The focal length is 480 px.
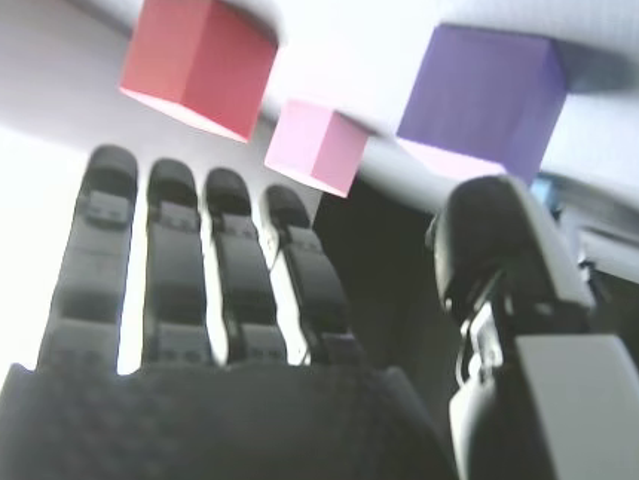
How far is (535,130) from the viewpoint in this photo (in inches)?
7.38

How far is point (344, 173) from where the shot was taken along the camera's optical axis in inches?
17.64

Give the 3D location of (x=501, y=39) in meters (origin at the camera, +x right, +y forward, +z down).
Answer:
(0.068, 0.183, -0.075)

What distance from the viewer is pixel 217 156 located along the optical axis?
55.3 cm

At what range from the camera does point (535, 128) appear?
187mm

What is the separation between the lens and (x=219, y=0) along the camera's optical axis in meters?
0.263

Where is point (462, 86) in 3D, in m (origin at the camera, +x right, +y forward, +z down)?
(0.054, 0.186, -0.058)

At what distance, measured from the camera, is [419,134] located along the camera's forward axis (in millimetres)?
191

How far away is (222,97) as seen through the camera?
0.280 meters

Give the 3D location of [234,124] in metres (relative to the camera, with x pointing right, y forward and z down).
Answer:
(-0.050, 0.293, -0.068)

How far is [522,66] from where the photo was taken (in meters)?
0.177

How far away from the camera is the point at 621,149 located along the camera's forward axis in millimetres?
250

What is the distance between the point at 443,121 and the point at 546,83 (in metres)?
0.040

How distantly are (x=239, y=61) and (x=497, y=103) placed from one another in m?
0.159
